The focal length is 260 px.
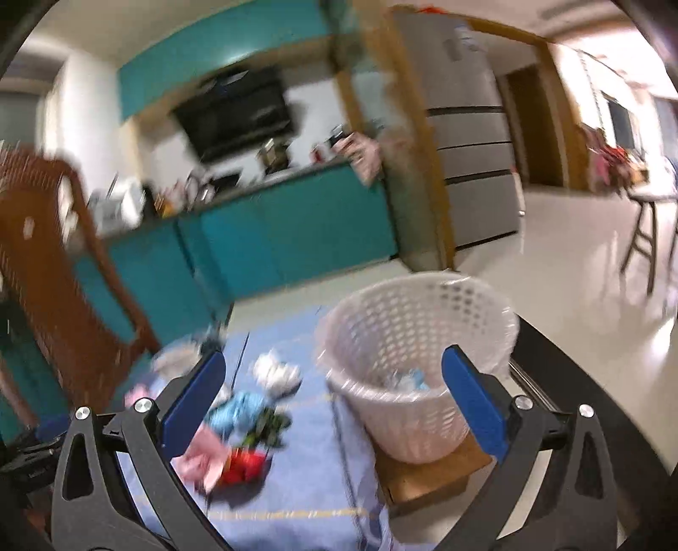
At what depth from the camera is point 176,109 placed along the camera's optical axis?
1445 millimetres

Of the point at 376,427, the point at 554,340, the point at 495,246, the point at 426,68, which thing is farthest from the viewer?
the point at 495,246

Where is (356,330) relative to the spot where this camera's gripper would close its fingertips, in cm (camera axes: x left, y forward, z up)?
(-3.4, 29.9, -5.5)

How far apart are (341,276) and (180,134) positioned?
6.389 feet

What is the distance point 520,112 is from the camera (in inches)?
107.06

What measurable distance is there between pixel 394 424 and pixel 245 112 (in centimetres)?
217.9

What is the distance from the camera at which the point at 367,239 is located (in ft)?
5.92

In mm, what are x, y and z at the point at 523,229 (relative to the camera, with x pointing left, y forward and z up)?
(-1581, 1751, 389)

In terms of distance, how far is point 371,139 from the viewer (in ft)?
5.32

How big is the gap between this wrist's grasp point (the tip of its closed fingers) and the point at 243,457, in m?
0.19

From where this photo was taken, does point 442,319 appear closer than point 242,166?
Yes

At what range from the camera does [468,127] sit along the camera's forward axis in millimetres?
1411

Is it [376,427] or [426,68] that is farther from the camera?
[426,68]

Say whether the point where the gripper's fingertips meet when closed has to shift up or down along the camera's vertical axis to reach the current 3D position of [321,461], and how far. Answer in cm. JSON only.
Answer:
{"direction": "down", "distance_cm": 15.1}

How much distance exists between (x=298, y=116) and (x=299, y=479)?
7.674 feet

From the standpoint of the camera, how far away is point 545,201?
2.28 metres

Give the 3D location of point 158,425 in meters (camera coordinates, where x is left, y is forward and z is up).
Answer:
(0.055, 0.058, -0.047)

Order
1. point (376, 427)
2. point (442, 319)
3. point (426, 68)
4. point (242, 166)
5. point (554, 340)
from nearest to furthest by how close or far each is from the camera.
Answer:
point (376, 427), point (442, 319), point (554, 340), point (426, 68), point (242, 166)

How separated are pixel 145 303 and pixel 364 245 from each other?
1404 mm

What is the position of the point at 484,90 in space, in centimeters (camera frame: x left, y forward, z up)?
(-108.1, 130.9, 133.9)

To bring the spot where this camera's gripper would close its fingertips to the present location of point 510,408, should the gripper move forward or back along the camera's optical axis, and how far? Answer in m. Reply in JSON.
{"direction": "back", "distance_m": 0.067}

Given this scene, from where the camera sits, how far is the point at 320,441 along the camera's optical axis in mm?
241

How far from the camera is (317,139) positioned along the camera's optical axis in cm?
200.0

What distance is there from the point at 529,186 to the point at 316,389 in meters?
4.44

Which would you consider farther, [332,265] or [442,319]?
[332,265]

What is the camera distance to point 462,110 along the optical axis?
137.3cm

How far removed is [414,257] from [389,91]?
0.95 m
